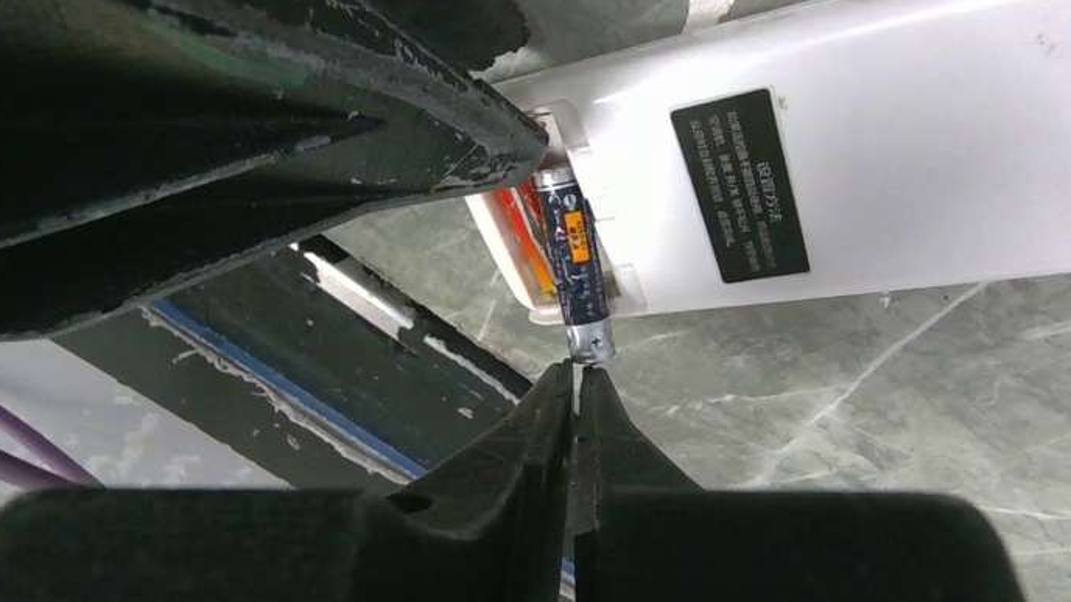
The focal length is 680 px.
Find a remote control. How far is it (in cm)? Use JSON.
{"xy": [987, 108], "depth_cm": 10.2}
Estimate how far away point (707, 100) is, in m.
0.11
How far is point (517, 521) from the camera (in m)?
0.07
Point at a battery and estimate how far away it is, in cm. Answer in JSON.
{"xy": [576, 255], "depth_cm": 13.4}
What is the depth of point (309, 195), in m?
0.10
